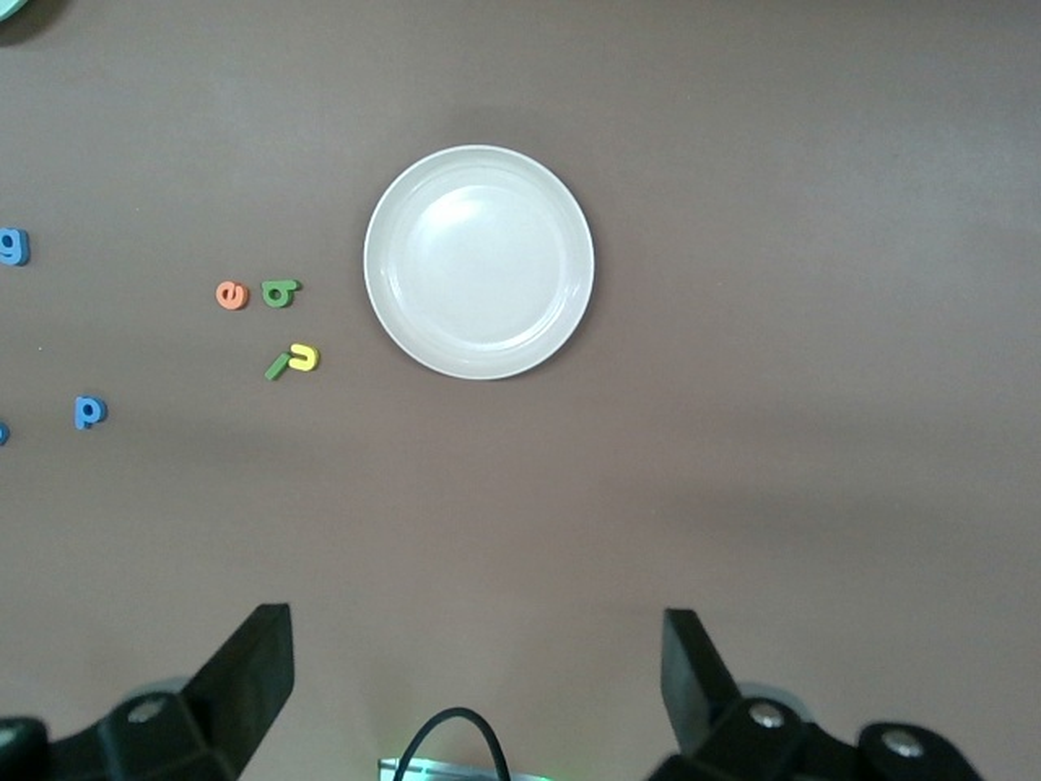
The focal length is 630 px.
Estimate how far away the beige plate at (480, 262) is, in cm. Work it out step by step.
Real size ≈ 19.9 cm
Edge pixels: (479, 145), (479, 379)
Size in pixels = 379 - 145 = 234 px
Depth = focal length · real size / size in pixels = 630 · 19.9 / 234 = 53.6 cm
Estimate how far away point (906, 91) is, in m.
0.510
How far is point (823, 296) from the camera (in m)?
0.551
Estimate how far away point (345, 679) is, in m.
0.667
